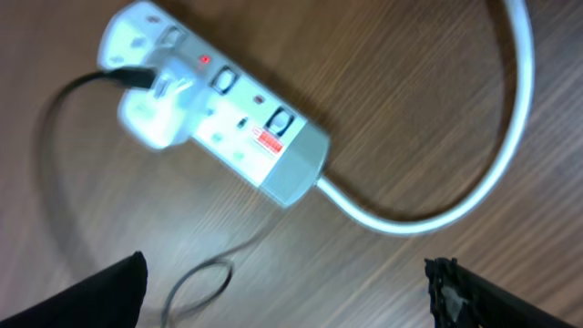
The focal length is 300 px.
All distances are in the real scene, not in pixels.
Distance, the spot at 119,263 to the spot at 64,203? 32.8 centimeters
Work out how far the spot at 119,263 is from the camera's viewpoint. 8.2 centimeters
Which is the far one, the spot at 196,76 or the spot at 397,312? The spot at 397,312
